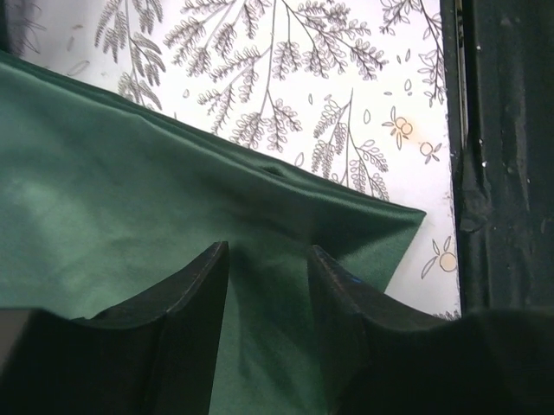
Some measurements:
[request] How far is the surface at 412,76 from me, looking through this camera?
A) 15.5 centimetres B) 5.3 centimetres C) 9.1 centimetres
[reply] A
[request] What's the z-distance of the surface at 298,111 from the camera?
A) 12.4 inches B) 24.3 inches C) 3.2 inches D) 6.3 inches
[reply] D
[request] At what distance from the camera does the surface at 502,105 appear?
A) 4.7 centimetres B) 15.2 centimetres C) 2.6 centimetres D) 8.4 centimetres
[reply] B
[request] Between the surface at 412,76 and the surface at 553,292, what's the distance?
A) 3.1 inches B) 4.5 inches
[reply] B
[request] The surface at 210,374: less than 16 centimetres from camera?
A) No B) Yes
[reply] B
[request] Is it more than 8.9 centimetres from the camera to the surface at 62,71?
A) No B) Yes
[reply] B
